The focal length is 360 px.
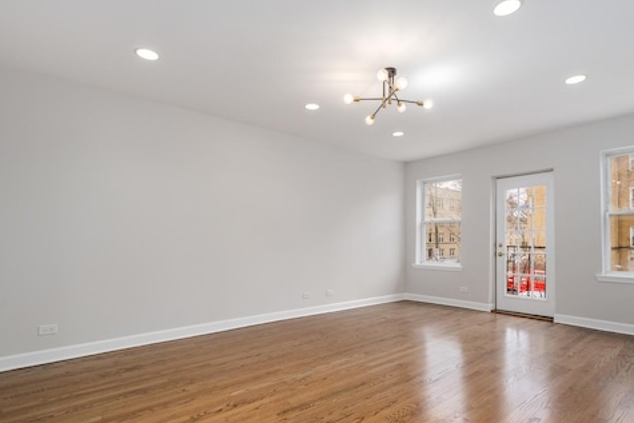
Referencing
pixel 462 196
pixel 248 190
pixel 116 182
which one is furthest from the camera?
pixel 462 196

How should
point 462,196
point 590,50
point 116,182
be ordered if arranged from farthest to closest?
point 462,196
point 116,182
point 590,50

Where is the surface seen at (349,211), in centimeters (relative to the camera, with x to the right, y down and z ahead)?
(55, 2, 605)

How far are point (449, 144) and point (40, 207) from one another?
17.6 ft

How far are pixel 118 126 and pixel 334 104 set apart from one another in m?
2.34

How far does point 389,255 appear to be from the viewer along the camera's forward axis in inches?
260

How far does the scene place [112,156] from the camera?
12.6 feet

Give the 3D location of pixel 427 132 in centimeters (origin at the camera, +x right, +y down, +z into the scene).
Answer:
(159, -111, 515)

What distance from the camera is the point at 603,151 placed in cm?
451

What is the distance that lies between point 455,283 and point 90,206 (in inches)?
212

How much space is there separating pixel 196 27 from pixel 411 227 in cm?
519

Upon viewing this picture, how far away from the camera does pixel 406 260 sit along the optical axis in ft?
22.4

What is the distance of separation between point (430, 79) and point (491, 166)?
112 inches

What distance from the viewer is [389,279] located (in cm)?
657

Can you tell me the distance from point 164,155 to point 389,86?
259cm

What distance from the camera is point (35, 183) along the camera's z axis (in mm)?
3421

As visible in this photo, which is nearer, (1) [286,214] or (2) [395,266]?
(1) [286,214]

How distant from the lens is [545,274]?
5.08 m

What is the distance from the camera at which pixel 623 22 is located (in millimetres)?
2539

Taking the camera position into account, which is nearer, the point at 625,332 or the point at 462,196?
the point at 625,332

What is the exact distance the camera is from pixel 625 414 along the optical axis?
2.20 m

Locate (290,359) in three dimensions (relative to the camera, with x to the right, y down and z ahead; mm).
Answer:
(-252, 1425, 3366)

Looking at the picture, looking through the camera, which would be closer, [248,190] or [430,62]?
[430,62]
